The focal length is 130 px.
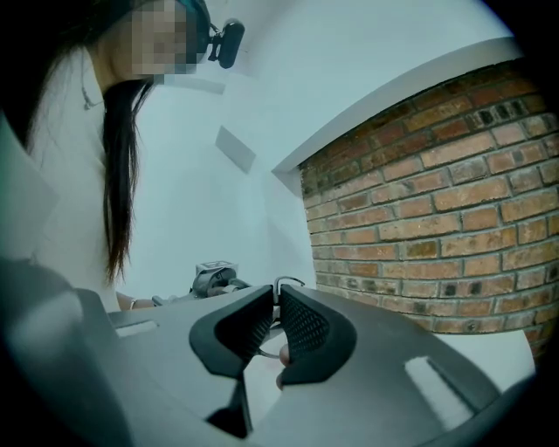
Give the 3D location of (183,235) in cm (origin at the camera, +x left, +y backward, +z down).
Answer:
(35.3, -42.3, 5.1)

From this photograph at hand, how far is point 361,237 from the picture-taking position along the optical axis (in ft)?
1.351

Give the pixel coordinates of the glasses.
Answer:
[276,289]

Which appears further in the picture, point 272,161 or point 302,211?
point 302,211

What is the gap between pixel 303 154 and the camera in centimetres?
49.6

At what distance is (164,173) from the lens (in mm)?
432

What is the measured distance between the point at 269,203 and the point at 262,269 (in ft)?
0.919

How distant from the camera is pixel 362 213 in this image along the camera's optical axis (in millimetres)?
407

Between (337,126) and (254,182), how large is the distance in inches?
15.48

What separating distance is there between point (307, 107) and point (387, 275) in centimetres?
61.0

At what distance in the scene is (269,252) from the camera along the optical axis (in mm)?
535

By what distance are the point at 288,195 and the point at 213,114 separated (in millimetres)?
633

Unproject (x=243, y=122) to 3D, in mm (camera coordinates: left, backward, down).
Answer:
(177, -545, -485)

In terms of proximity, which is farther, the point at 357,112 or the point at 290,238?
the point at 290,238

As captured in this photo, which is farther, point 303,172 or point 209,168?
point 303,172

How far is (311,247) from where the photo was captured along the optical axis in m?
0.614

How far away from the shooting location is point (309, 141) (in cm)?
41.8

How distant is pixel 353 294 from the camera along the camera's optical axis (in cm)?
42.6
